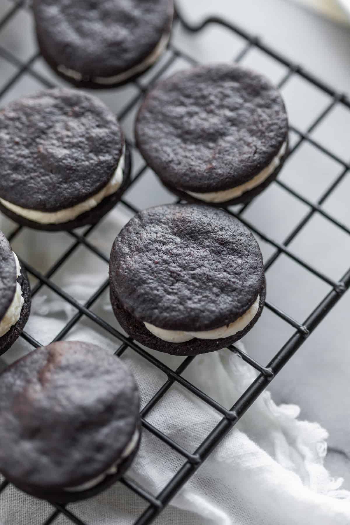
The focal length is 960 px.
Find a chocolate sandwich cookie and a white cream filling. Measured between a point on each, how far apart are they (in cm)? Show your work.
Chocolate sandwich cookie: pixel (186, 278), depth: about 33.4 cm
White cream filling: pixel (206, 334), depth: about 33.2 cm
Difference in the image plane: about 2.0 cm
Depth difference = 33.4 - 33.2 = 0.2 cm
Distance = sqrt(difference in the image plane^2 + depth difference^2) = sqrt(2.0^2 + 0.2^2) = 2.0 cm
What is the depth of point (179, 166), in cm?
35.9
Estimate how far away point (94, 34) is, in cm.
38.6
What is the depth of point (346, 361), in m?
0.374
